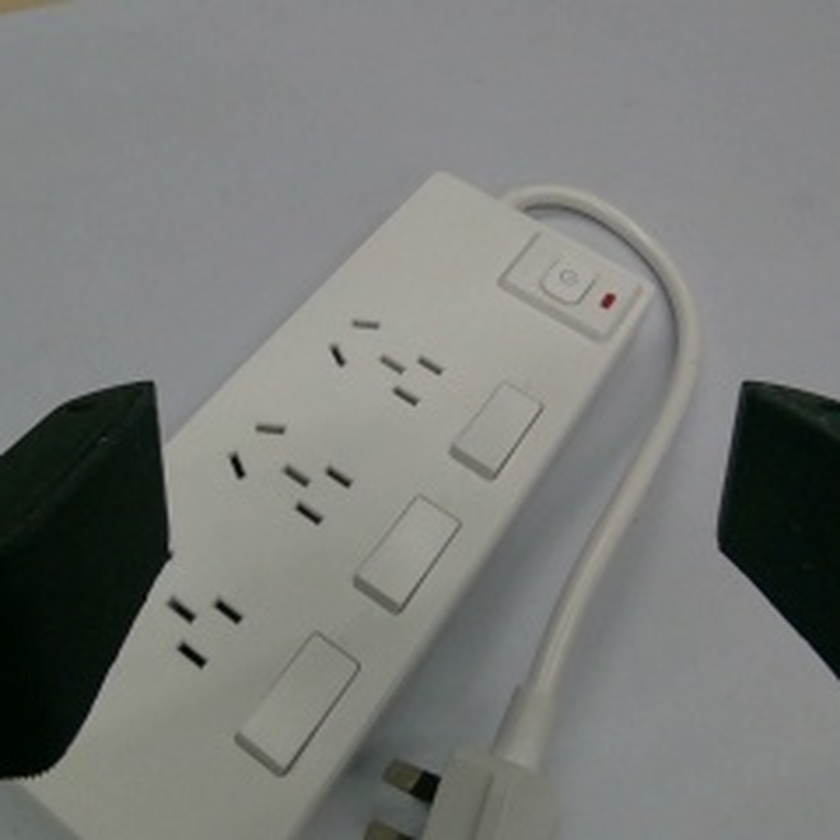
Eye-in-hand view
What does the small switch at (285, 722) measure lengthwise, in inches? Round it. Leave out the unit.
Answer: 1
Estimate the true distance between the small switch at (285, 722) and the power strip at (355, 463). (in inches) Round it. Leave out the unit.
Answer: 3
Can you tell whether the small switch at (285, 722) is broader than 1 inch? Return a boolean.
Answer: false
